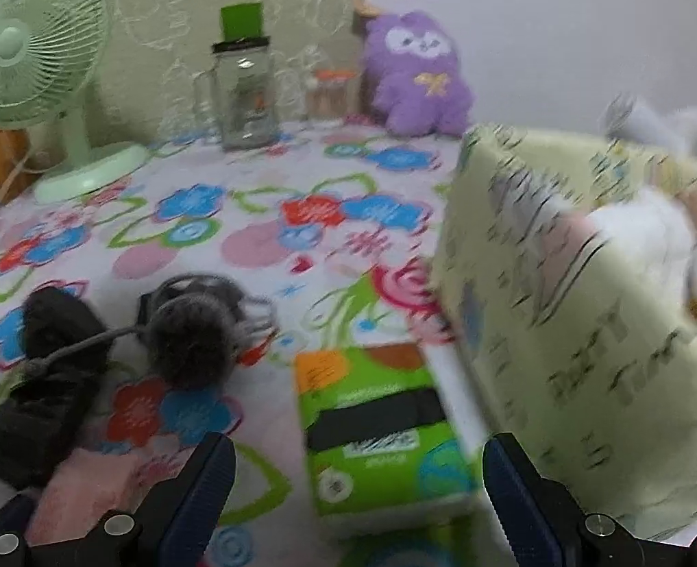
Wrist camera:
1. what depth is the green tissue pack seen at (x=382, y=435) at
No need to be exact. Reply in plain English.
Around 13 centimetres.
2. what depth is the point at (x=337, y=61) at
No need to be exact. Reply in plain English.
Around 58 centimetres.
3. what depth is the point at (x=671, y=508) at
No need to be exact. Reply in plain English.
Around 6 centimetres.
